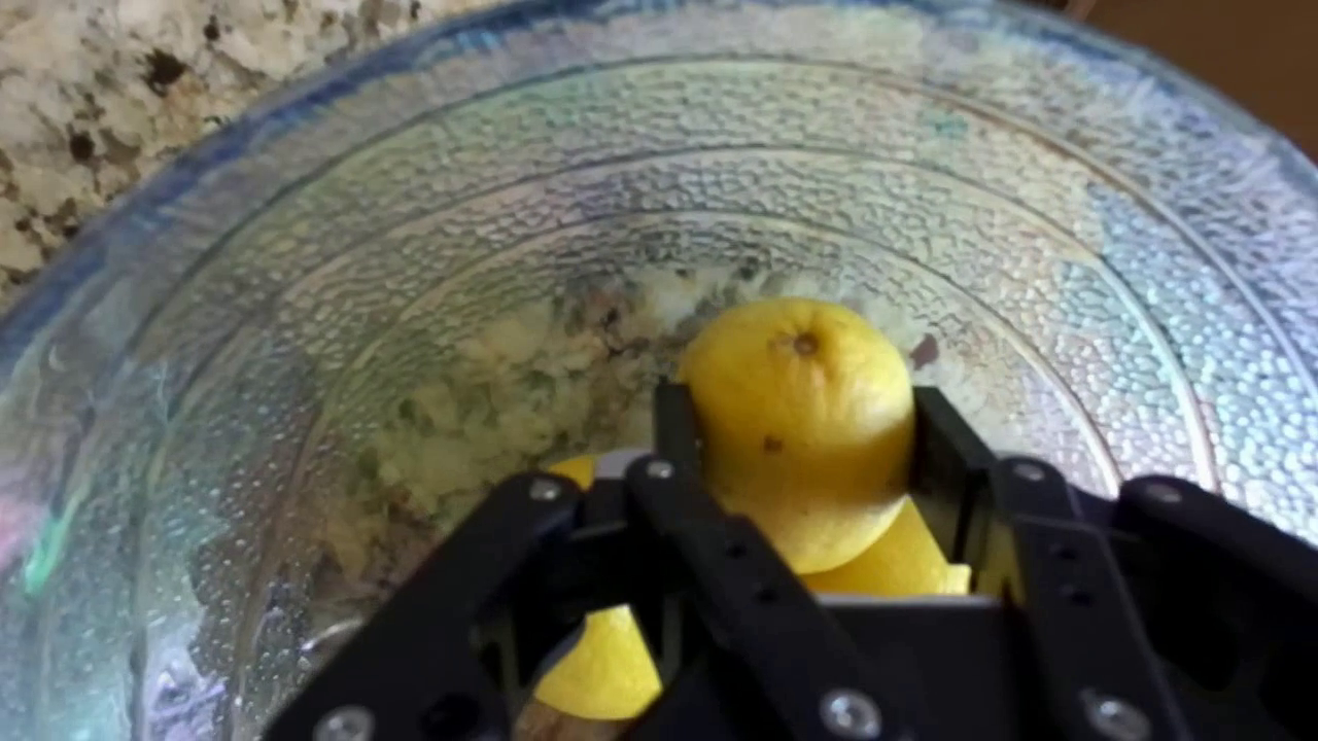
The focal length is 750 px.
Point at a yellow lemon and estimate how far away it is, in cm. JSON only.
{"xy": [794, 372], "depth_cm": 14.9}
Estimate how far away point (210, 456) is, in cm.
15.4
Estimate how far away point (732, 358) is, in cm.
15.4
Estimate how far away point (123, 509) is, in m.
0.138
